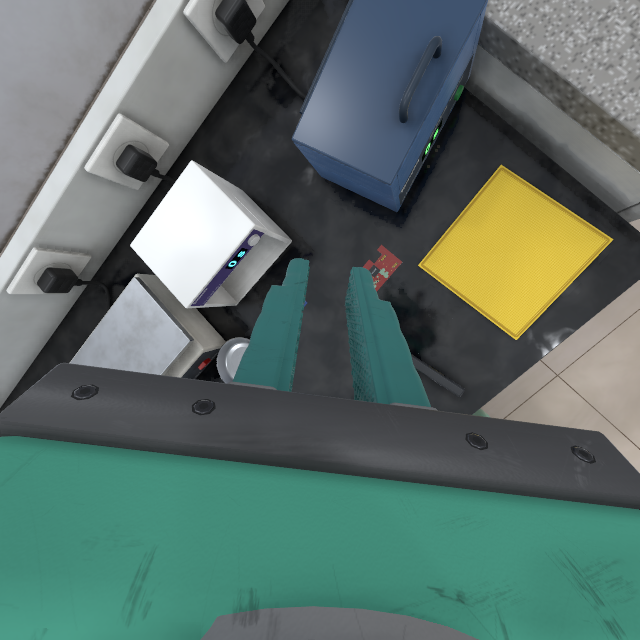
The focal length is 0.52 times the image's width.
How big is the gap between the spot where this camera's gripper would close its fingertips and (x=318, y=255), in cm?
28.3

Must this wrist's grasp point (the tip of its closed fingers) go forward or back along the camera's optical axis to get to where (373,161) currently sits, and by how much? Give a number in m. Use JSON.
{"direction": "forward", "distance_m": 0.128}

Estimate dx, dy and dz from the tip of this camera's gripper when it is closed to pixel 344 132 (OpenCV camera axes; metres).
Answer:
(0.020, -0.162, 0.134)

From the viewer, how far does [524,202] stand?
40.8 cm

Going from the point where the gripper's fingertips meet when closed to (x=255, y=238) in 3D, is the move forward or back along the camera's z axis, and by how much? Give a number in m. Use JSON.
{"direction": "forward", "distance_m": 0.181}

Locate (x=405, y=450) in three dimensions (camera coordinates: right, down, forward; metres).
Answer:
(0.017, 0.026, 0.069)

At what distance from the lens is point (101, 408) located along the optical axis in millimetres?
67

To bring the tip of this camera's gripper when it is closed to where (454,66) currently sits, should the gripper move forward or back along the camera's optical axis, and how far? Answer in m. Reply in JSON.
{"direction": "forward", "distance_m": 0.112}

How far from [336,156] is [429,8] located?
14.8 cm

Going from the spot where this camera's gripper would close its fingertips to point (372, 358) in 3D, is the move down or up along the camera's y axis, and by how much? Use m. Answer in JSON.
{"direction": "down", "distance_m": 0.036}

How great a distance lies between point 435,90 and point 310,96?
0.121m

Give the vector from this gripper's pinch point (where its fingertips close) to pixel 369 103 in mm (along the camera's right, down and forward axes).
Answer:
(43, -186, 125)

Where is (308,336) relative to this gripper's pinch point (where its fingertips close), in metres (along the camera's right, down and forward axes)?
(-0.021, 0.047, 0.287)

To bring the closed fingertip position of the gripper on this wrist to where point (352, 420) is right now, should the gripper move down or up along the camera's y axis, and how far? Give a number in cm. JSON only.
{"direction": "down", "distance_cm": 4.5}

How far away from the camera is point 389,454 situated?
0.222ft

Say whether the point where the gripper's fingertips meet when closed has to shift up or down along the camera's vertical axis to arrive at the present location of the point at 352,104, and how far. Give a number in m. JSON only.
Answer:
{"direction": "up", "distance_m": 0.188}

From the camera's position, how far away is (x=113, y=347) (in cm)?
48.2

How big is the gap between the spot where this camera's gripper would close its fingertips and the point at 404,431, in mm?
142

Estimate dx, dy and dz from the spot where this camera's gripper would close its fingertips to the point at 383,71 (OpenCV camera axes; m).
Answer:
(0.055, -0.213, 0.120)

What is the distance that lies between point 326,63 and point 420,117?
4.35 inches
